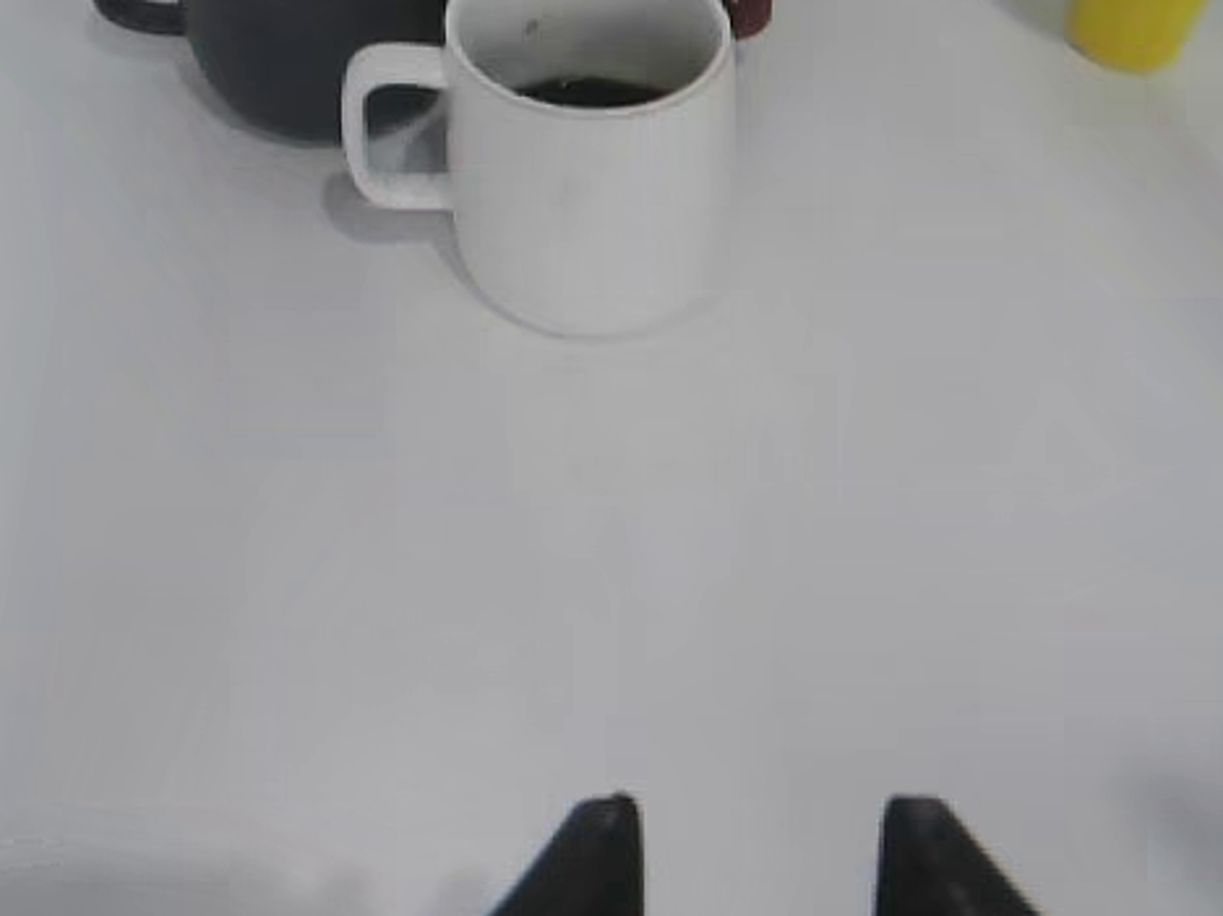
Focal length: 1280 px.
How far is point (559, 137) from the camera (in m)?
0.35
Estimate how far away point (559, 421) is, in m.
0.39
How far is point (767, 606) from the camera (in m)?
0.36
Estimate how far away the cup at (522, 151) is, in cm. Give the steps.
Physical size ≈ 11.7 cm
Endpoints: (345, 151), (731, 151)
Size in the image = 731 - 345 = 386 px
Distance from the camera = focal length * physical size / size in the image = 1280 * 11.7 / 386 = 38.8 cm
